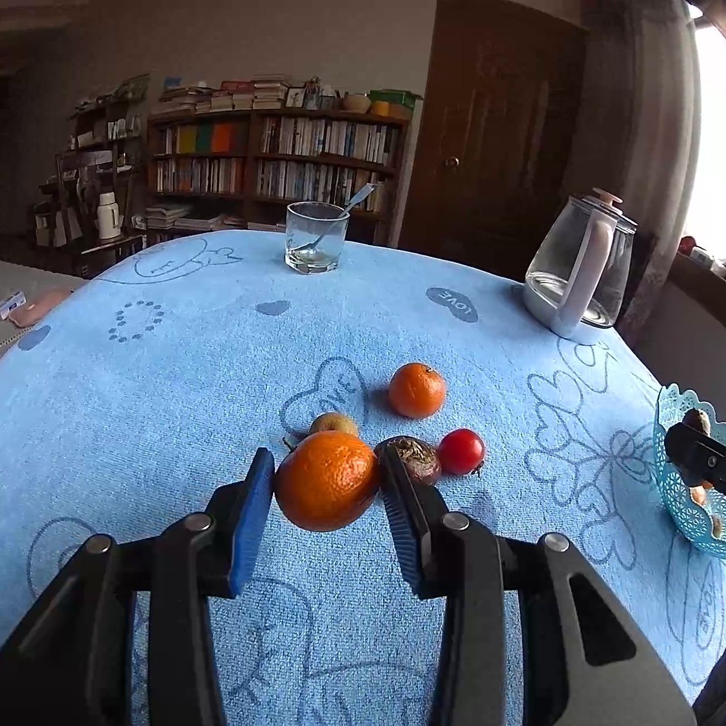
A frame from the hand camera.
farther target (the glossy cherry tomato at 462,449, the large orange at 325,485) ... The glossy cherry tomato.
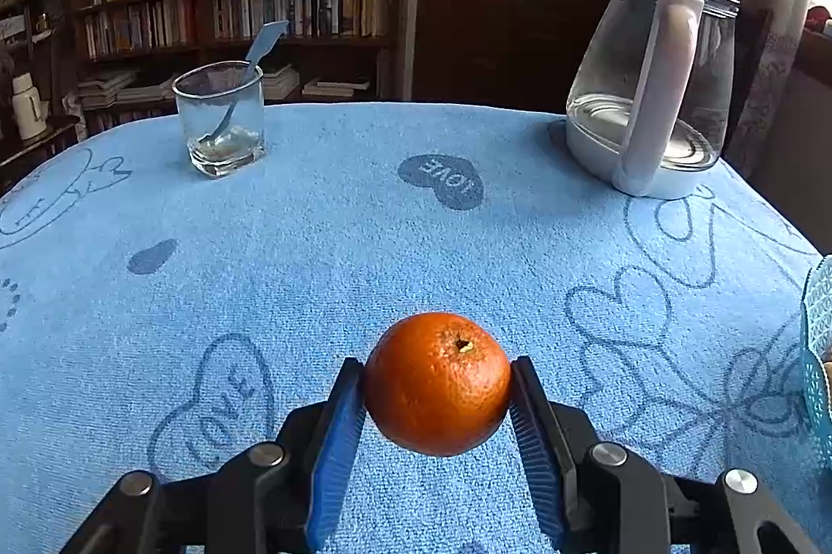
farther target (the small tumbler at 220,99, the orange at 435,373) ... The small tumbler.
